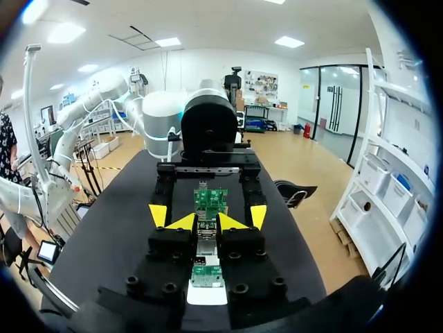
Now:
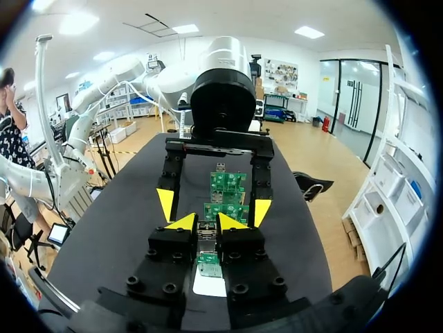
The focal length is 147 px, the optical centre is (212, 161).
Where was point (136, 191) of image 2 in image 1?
[123, 208]
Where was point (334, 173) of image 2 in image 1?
[318, 177]
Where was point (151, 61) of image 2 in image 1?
[134, 75]
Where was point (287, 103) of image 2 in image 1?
[268, 113]
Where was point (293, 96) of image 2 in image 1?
[274, 105]
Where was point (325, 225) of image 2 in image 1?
[313, 229]
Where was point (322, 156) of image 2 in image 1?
[305, 162]
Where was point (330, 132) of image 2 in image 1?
[312, 138]
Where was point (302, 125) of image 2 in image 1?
[283, 133]
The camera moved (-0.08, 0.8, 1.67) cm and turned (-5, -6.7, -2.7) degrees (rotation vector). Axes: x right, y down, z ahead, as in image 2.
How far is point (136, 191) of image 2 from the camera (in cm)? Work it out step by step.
Same point in image 1: (123, 208)
Lens distortion: too large to triangulate
Estimated depth ≈ 42.5 cm
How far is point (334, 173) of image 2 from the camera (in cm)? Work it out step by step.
Same point in image 1: (318, 177)
Lens distortion: too large to triangulate
Estimated depth ≈ 166.5 cm
